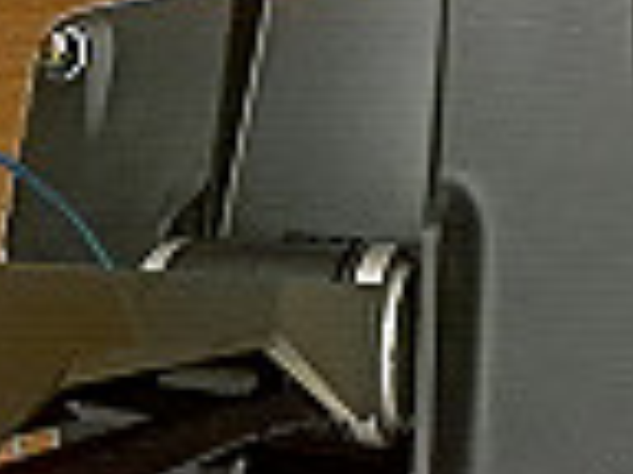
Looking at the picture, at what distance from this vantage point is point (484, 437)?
14.58 inches

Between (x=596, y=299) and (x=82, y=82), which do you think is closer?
(x=596, y=299)

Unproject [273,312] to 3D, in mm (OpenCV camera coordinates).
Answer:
(-18, 33, 259)

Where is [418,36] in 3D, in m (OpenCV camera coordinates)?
(0.083, -0.162, 0.476)

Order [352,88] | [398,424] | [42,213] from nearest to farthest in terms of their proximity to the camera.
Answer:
[398,424], [352,88], [42,213]

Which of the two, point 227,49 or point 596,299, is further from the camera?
point 227,49

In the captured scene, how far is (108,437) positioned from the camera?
0.195m

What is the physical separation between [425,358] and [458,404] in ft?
0.127

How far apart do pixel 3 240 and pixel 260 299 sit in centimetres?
41.7

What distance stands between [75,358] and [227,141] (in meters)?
0.361

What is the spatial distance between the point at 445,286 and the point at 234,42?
0.282 meters

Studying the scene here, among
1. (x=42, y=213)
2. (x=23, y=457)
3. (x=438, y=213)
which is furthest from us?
(x=42, y=213)

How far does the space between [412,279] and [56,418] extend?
207mm

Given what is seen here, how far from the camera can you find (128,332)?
182 mm

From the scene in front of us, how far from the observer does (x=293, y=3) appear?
0.532 metres

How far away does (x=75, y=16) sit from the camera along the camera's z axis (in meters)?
0.582

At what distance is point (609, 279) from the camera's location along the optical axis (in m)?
0.370

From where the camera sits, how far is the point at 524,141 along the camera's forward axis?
39.7 cm

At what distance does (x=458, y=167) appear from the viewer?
0.407 metres

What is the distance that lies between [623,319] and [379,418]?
16.6 cm

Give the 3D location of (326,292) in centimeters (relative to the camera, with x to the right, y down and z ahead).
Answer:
(0.5, 2.8, 29.7)

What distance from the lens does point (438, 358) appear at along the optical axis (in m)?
0.381

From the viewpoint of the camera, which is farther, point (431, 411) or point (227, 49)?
point (227, 49)
